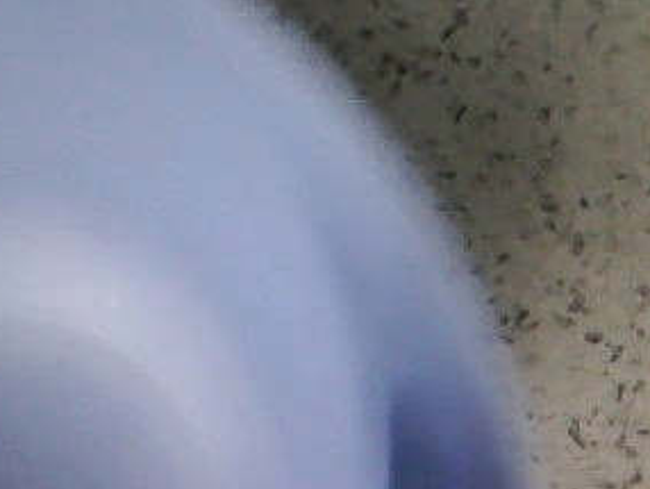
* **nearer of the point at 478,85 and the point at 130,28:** point at 130,28
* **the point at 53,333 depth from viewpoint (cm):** 17.0
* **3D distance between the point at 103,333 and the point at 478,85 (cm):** 6.9
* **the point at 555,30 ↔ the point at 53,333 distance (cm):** 9.0
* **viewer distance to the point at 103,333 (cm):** 17.0
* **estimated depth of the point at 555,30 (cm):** 17.4
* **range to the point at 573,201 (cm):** 17.1
